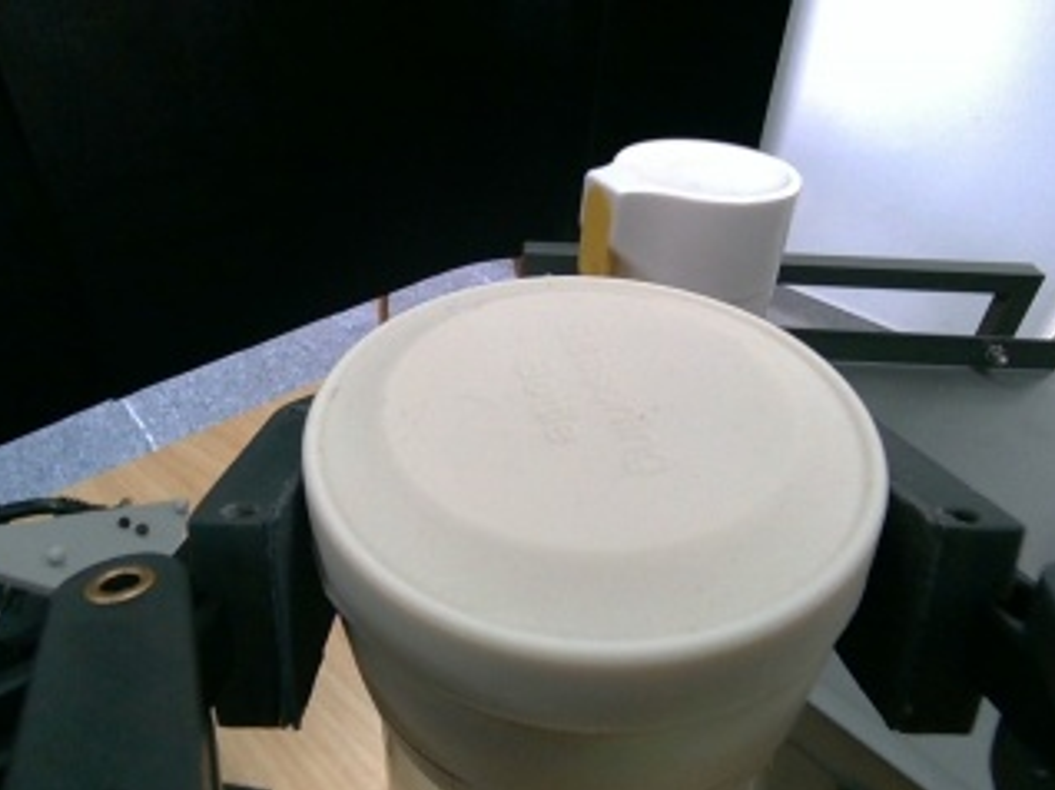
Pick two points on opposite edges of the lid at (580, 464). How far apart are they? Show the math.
True size ≈ 5.7 cm
Endpoints: (306, 464), (884, 464)
Size in pixels = 884 - 306 = 578 px
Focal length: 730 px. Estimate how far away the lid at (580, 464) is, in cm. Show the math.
Depth = focal length × true size / size in pixels = 730 × 5.7 / 578 = 7.2 cm
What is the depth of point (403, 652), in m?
0.061
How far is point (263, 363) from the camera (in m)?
1.644
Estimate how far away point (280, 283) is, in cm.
119.6
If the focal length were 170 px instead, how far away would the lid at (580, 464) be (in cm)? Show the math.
Depth = focal length × true size / size in pixels = 170 × 5.7 / 578 = 1.7 cm
